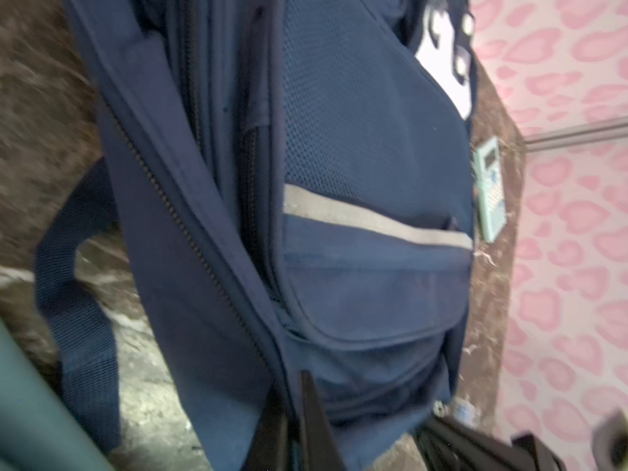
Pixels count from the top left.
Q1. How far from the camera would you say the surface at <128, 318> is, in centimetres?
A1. 15 centimetres.

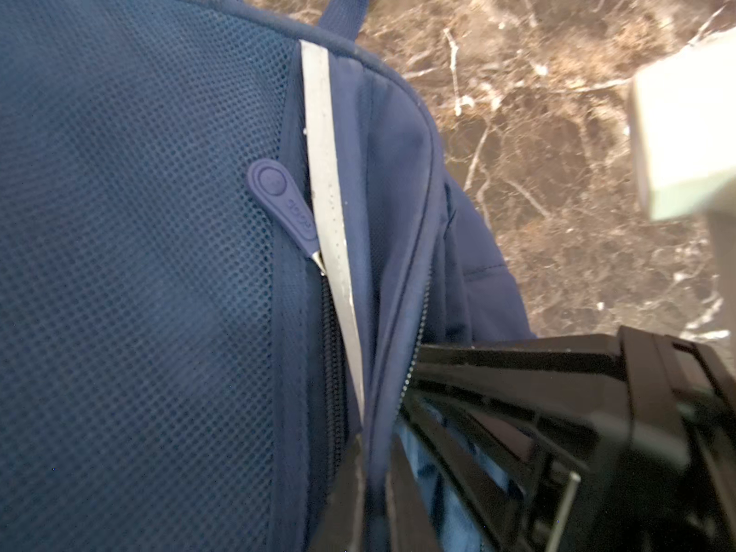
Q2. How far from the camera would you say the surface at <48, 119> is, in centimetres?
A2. 9 centimetres.

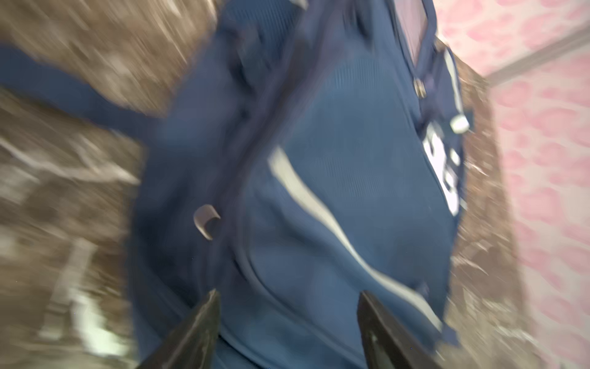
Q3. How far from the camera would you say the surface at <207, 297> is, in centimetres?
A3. 9 centimetres.

